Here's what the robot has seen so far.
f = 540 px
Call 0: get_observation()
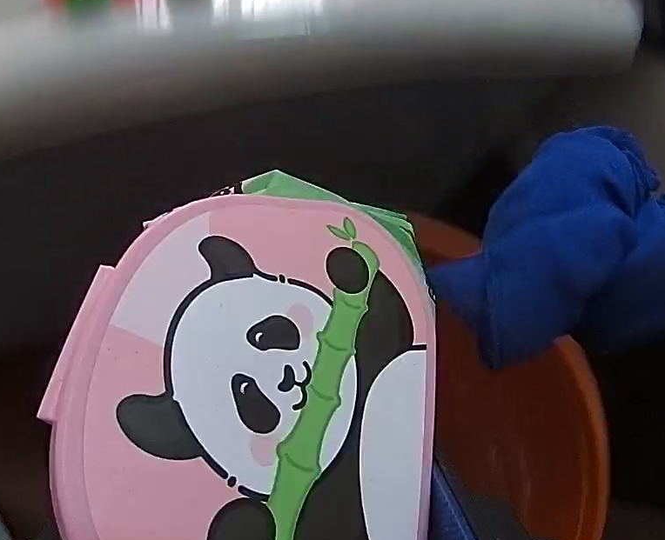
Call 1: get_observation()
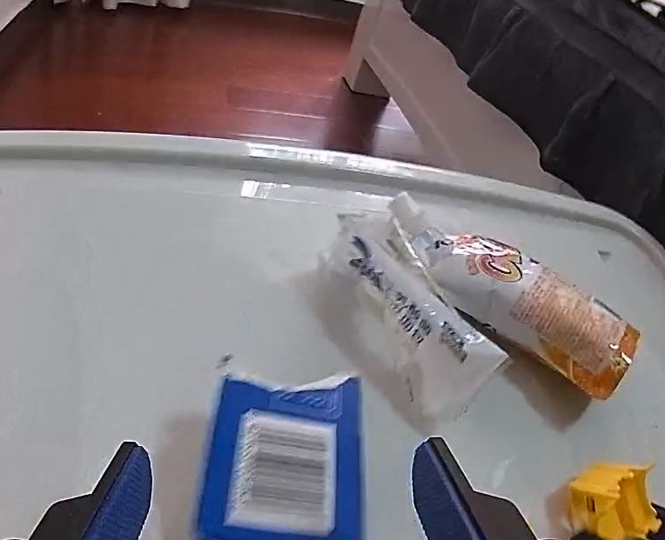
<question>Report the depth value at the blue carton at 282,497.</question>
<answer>5.5 inches</answer>
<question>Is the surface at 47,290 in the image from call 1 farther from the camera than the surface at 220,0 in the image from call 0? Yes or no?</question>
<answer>yes</answer>
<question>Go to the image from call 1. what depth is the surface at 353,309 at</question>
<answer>10.7 inches</answer>
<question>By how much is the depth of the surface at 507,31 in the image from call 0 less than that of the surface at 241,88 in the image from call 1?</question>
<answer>40.5 inches</answer>
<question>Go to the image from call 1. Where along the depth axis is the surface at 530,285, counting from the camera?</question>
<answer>10.7 inches</answer>
